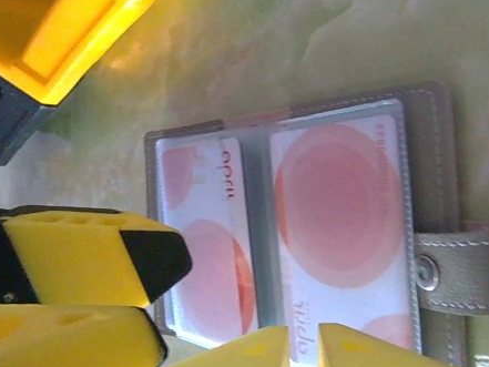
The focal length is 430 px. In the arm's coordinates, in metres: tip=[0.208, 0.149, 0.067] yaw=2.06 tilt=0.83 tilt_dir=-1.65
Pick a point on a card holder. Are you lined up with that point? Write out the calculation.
Card holder: pixel (466, 266)
Spot straight below the gripper: (405, 297)
Offset right in the picture: about 0.019 m
Offset up in the picture: about 0.012 m
Picture right, in the arm's axes = (cos(yaw), sin(yaw)) = (cos(2.06), sin(2.06)) = (-0.470, 0.883)
Picture up, in the arm's axes = (-sin(yaw), cos(yaw)) = (-0.883, -0.470)
Move = offset right * picture right + offset up * picture up = 0.019 * (-0.470, 0.883) + 0.012 * (-0.883, -0.470) = (-0.020, 0.011) m
New position = tip + move = (0.208, 0.149) + (-0.020, 0.011) = (0.188, 0.160) m
Distance to move = sqrt((-0.020)^2 + 0.011^2) = 0.023 m
Lined up (within 0.02 m)? 0.023 >= 0.02, so no
